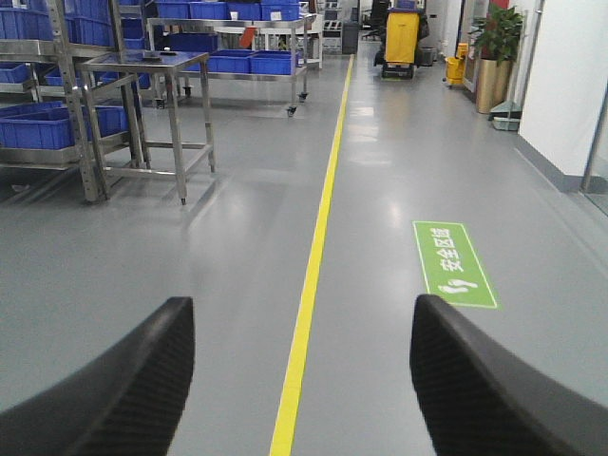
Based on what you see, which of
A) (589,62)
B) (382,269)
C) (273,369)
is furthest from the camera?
(589,62)

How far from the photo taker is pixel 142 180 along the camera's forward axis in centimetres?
311.0

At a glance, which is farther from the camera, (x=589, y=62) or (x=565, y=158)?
(x=565, y=158)

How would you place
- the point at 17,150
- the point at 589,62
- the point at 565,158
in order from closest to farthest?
the point at 17,150, the point at 589,62, the point at 565,158

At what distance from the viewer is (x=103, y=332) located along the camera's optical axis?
67.34 inches

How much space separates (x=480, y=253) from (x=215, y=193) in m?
1.571

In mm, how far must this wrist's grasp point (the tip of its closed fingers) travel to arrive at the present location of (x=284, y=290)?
1873

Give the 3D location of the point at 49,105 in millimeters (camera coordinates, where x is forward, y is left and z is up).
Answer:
(3062, 1642, 698)

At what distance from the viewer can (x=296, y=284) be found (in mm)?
2007

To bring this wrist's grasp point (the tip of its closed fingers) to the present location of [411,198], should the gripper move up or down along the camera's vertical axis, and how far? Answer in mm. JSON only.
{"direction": "up", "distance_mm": 126}

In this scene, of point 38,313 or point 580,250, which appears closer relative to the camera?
point 38,313

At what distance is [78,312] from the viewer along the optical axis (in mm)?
1812

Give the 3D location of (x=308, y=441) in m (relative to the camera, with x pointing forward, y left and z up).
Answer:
(1.305, -0.013, -0.630)

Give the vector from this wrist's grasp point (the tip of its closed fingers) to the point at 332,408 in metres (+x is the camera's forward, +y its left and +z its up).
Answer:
(1.290, -0.088, -0.555)

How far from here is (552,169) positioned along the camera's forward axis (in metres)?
3.221

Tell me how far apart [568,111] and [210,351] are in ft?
8.993

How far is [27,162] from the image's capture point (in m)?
2.562

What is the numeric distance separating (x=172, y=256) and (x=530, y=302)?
1.577 m

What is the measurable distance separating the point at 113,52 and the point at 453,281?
236.0cm

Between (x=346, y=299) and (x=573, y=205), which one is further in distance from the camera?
(x=573, y=205)

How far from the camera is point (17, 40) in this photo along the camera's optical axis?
89.73 inches

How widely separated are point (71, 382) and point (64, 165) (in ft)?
9.214

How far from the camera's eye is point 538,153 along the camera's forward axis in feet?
11.384

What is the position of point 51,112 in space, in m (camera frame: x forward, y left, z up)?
(2.760, 1.469, 0.591)

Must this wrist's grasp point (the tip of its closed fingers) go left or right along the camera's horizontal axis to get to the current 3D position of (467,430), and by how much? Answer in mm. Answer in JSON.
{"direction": "right", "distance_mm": 30}

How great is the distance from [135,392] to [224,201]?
9.037 ft

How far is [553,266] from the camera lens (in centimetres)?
220.8
